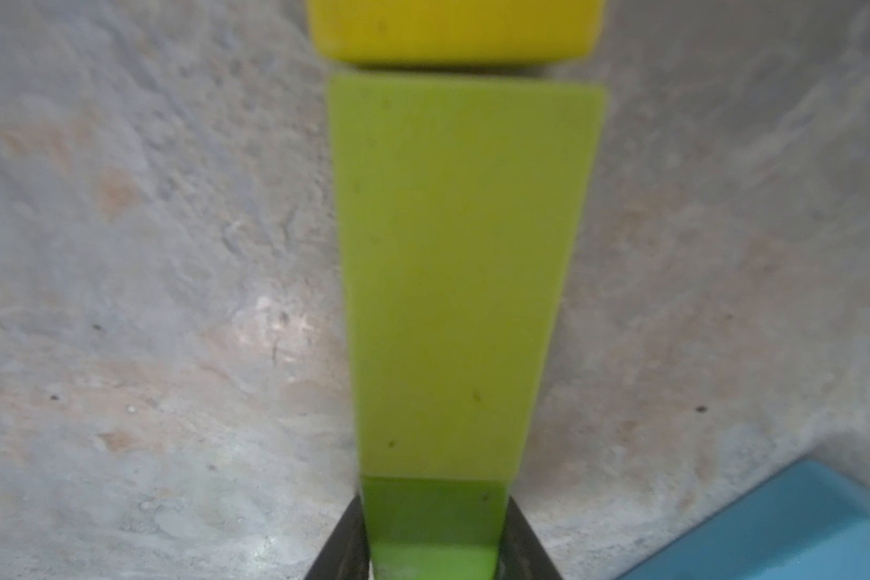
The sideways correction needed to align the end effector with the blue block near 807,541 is 84 mm to the right.
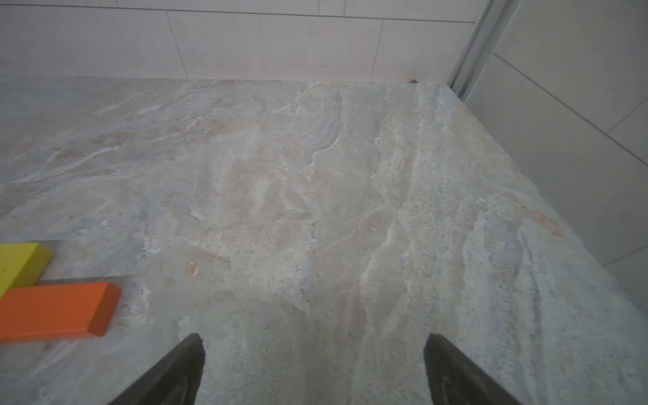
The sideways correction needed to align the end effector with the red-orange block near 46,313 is 170 mm to the left.
